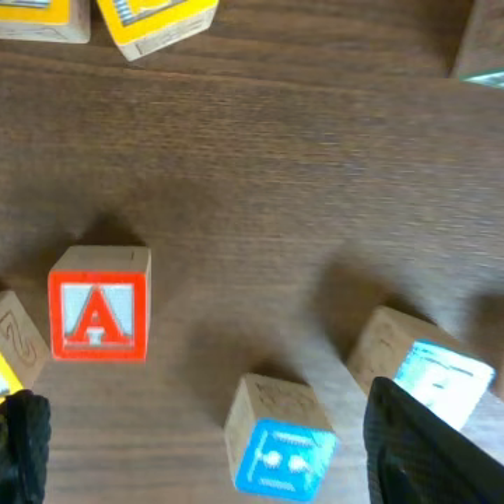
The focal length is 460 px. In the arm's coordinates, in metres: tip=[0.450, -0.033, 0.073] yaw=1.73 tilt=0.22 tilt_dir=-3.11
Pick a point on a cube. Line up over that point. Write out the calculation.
Cube: pixel (98, 280)
Going straight down, the gripper lands at: (182, 290)
Error right in the image ≈ -0.026 m
Error up in the image ≈ 0.013 m
Image right, in the arm's axes = (cos(yaw), sin(yaw)) = (cos(1.73), sin(1.73)) = (-0.159, 0.987)
Image up, in the arm's axes = (-sin(yaw), cos(yaw)) = (-0.987, -0.159)
Move = error right × image right + error up × image up = -0.026 × (-0.159, 0.987) + 0.013 × (-0.987, -0.159) = (-0.009, -0.028) m
New position = tip + move = (0.450, -0.033) + (-0.009, -0.028) = (0.441, -0.061) m
Length of the move = √((-0.009)² + (-0.028)²) = 0.029 m
Lined up before the move (within 0.02 m)? 0.029 ≥ 0.02, so no
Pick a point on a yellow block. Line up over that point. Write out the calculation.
Yellow block: pixel (149, 23)
Going straight down, the gripper lands at: (182, 290)
Error right in the image ≈ -0.010 m
Error up in the image ≈ 0.086 m
Image right, in the arm's axes = (cos(yaw), sin(yaw)) = (cos(1.73), sin(1.73)) = (-0.159, 0.987)
Image up, in the arm's axes = (-sin(yaw), cos(yaw)) = (-0.987, -0.159)
Move = error right × image right + error up × image up = -0.010 × (-0.159, 0.987) + 0.086 × (-0.987, -0.159) = (-0.083, -0.024) m
New position = tip + move = (0.450, -0.033) + (-0.083, -0.024) = (0.367, -0.057) m
Length of the move = √((-0.083)² + (-0.024)²) = 0.086 m
Lined up before the move (within 0.02 m)? 0.086 ≥ 0.02, so no
